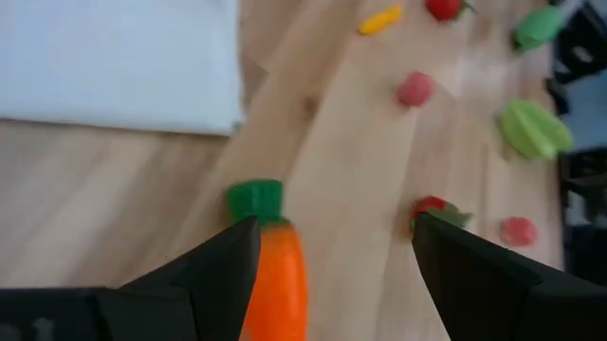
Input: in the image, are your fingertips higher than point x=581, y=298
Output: Yes.
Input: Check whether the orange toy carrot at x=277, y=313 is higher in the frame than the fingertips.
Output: No.
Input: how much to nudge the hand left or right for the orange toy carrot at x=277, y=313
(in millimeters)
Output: I'd say 24 mm to the left.
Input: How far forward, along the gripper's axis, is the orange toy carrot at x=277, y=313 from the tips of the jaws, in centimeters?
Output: About 2.1 cm, forward only.
